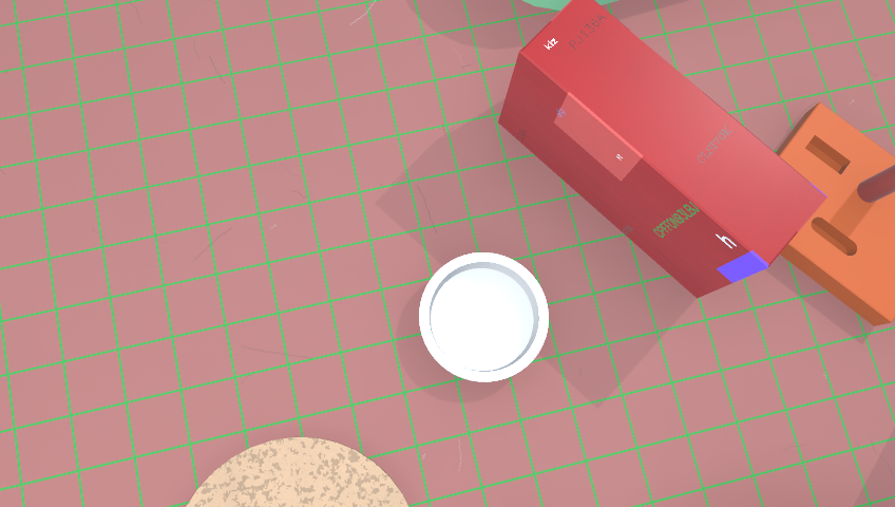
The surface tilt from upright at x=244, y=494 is 90 degrees.
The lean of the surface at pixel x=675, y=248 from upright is 0 degrees.
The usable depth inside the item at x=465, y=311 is 0.4 inches.
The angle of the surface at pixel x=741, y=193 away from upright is 90 degrees.
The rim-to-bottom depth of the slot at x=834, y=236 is 0.3 inches.
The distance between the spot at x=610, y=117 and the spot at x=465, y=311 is 4.2 inches.
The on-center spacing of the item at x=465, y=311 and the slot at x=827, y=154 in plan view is 7.0 inches.
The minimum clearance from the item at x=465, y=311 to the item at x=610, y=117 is 1.8 inches.
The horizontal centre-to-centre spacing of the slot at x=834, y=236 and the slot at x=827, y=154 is 1.5 inches.
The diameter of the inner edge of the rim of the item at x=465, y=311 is 1.9 inches.
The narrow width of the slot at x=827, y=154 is 0.3 inches.
